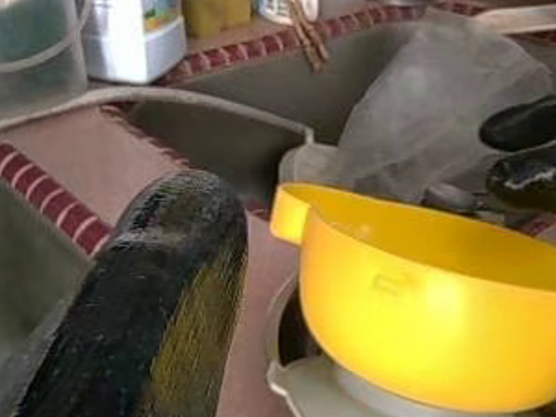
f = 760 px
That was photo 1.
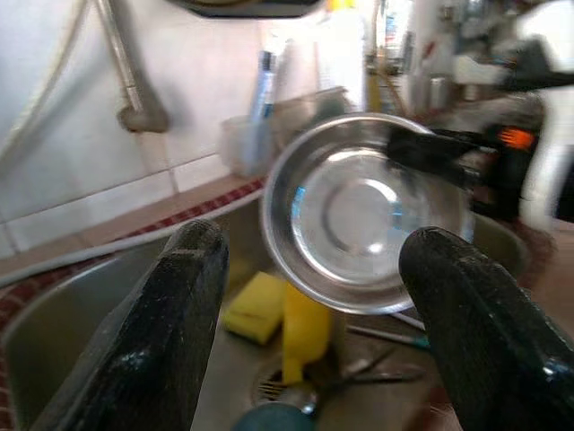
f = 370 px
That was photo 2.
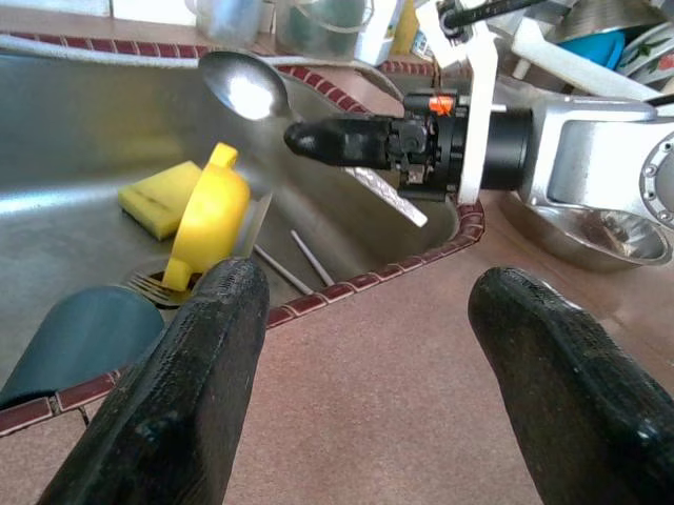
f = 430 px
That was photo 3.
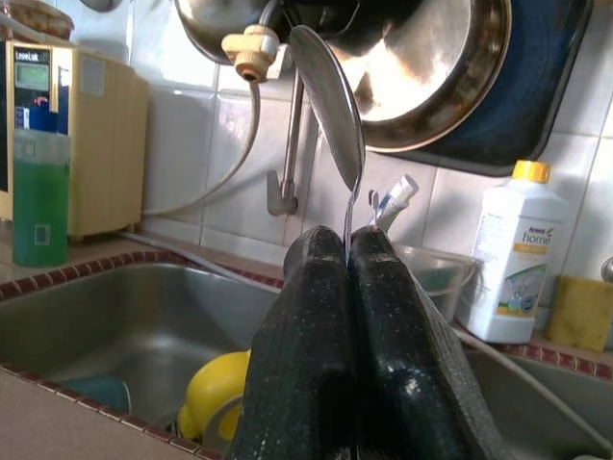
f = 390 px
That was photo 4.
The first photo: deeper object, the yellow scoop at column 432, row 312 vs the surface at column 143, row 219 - The yellow scoop at column 432, row 312
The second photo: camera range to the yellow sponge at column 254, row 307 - 46.3 cm
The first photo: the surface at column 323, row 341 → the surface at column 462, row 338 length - 5.2 cm
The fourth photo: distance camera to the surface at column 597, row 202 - 51.2 cm
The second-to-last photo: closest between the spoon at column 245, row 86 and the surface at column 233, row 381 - The surface at column 233, row 381
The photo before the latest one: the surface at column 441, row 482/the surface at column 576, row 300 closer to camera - The surface at column 441, row 482
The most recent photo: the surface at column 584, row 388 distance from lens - 46.6 cm
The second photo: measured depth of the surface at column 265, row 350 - 43.5 cm
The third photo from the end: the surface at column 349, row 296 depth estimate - 25.0 cm
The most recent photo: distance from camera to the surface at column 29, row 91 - 55.8 cm
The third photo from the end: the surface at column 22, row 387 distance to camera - 25.5 cm
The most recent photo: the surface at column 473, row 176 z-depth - 55.5 cm
